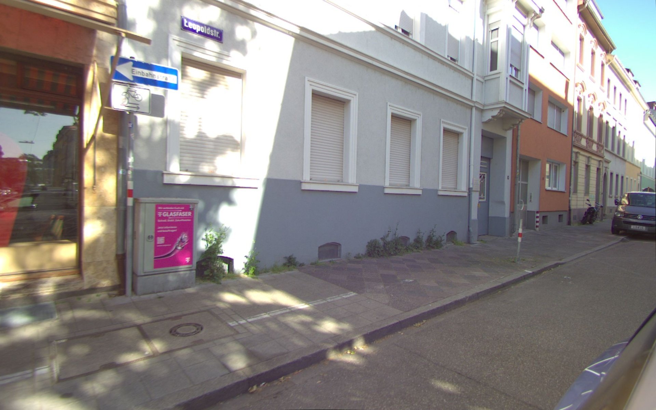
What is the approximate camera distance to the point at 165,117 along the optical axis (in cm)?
487

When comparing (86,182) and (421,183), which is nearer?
(86,182)

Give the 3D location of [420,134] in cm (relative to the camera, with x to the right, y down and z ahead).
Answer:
(255, -170, 893)

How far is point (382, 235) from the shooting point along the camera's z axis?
8012 mm

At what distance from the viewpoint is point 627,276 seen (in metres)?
6.79

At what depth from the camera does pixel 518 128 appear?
507 inches

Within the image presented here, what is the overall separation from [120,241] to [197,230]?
971 mm

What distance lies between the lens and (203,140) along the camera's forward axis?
17.8 ft

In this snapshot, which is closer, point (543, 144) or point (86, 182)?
point (86, 182)

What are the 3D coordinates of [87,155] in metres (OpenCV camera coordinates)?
(-2.97, -0.56, 4.27)

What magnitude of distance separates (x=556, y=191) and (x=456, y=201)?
29.8 ft

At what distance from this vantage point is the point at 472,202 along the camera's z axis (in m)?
10.8

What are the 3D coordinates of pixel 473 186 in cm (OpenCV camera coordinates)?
(475, -46, 1077)

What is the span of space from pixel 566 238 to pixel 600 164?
13.8m

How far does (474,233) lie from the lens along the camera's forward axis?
10748 millimetres

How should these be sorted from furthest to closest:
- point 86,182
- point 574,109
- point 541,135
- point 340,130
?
point 574,109 → point 541,135 → point 340,130 → point 86,182

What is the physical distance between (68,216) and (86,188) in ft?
3.38

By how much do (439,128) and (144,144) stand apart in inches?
300

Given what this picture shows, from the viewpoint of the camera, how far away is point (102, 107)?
4.30m

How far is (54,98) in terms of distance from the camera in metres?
4.24

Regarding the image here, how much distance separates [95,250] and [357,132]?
5151 mm

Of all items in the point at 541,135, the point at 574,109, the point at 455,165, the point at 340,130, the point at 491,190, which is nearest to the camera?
the point at 340,130

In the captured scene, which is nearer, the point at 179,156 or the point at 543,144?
the point at 179,156
